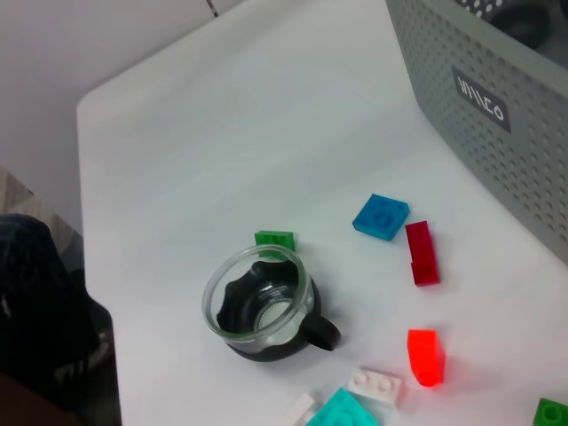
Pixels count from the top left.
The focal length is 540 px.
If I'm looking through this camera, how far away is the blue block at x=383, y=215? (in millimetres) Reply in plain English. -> The blue block at x=383, y=215 sits 407 mm from the camera.
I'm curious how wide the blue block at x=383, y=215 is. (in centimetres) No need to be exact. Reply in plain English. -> The real-world width of the blue block at x=383, y=215 is close to 3 cm.
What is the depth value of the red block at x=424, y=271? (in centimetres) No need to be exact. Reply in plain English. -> The z-distance from the camera to the red block at x=424, y=271 is 37 cm.
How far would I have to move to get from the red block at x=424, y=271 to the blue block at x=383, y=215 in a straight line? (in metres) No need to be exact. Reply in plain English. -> Measured point to point, the red block at x=424, y=271 and the blue block at x=383, y=215 are 0.06 m apart.
